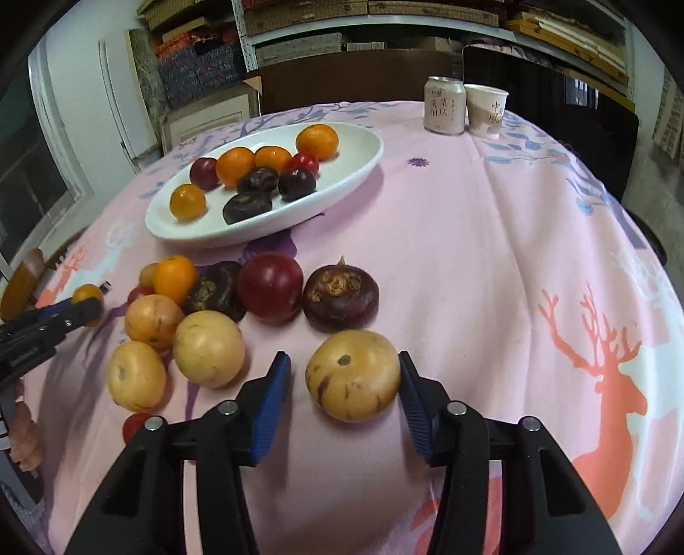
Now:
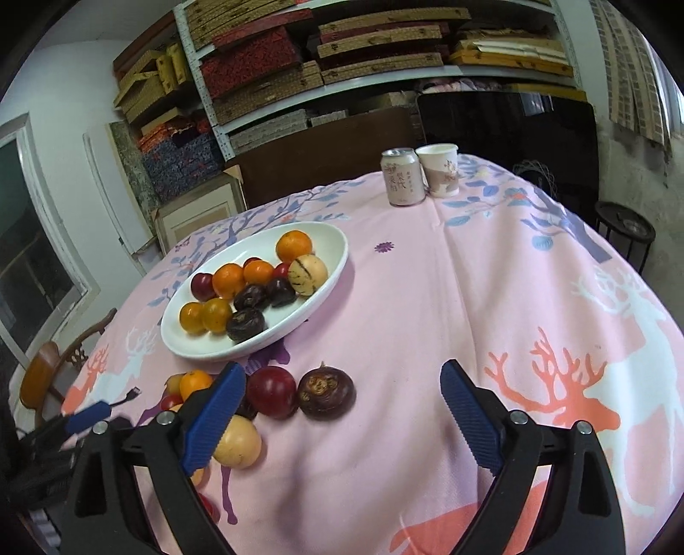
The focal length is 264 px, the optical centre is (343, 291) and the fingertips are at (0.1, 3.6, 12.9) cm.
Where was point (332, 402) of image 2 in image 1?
[351, 309]
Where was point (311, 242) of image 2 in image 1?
[338, 139]
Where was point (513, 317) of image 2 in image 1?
[560, 263]
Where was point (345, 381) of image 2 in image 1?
[370, 284]
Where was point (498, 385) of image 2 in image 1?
[550, 329]
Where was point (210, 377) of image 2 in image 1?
[194, 268]
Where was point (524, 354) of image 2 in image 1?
[573, 304]
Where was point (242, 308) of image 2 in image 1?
[247, 190]
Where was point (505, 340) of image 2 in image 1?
[554, 284]
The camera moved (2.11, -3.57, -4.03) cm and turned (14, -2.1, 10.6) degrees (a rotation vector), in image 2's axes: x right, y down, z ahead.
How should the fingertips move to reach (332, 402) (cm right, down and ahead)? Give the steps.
In image 1: (351, 309)
Lens distortion: small
Without the rotation = (351, 309) rotated by (-14, 2.1, -10.6) degrees = (371, 373)
Parallax in x = 371 − 332 = 39 px
Pixels from centre = 371 − 343 = 28 px
Depth = (focal length × move right − pixels from centre × move ahead) ÷ parallax = (264 × 2.11 − 28 × (-4.03)) ÷ 39 = (557.04 − (-112.84)) ÷ 39 = 669.88 ÷ 39 = 17.2 cm
Right of the camera ≈ -0.7 cm
Down from the camera ≈ 7.7 cm
From the fingertips = (right, down, depth) − fingertips = (-0.7, 7.7, 17.2) − (0.1, 3.6, 12.9) = (-0.8, 4.1, 4.3) cm
Between the fingers? no
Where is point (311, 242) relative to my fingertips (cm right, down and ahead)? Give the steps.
In image 1: (338, 139)
Lens distortion: too large to triangulate
Estimated depth ≈ 32.8 cm
Right of the camera ≈ -4.1 cm
Down from the camera ≈ -6.3 cm
From the fingertips = (right, down, depth) − fingertips = (-4.1, -6.3, 32.8) − (0.1, 3.6, 12.9) = (-4.2, -9.9, 19.9) cm
Between the fingers? no
